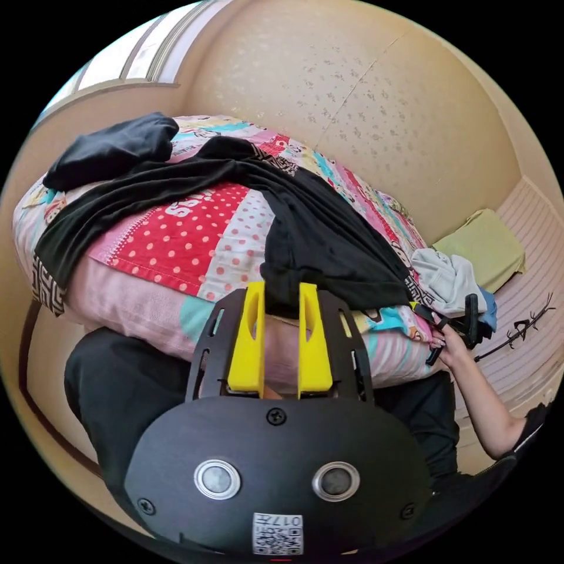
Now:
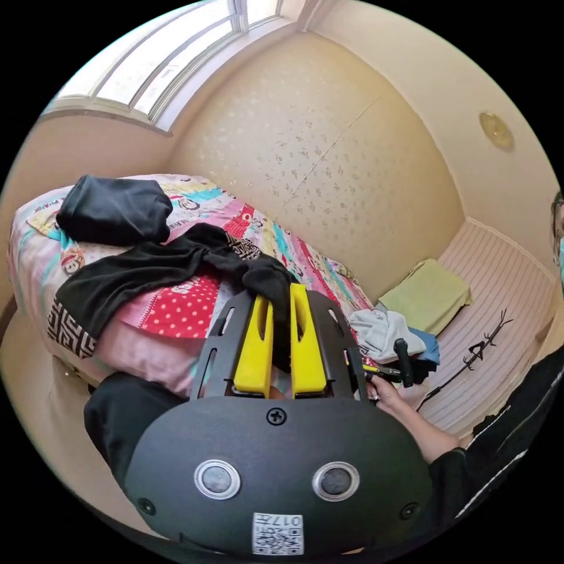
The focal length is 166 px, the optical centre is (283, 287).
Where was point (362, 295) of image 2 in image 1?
[418, 237]
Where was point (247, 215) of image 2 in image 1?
[281, 142]
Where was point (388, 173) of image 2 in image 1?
[439, 102]
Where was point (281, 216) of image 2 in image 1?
[321, 144]
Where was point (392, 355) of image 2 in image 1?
[460, 308]
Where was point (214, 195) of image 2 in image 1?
[240, 127]
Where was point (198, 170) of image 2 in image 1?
[219, 110]
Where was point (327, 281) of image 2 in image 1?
[381, 213]
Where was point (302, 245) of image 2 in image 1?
[350, 175]
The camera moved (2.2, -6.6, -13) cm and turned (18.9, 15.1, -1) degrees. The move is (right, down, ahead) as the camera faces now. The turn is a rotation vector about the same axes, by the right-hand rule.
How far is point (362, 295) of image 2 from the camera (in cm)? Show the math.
Match in image 1: (418, 237)
Lens distortion: too large to triangulate
Estimated depth ≈ 153.5 cm
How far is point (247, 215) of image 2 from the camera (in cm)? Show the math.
Match in image 1: (281, 142)
Lens distortion: too large to triangulate
Estimated depth ≈ 112.9 cm
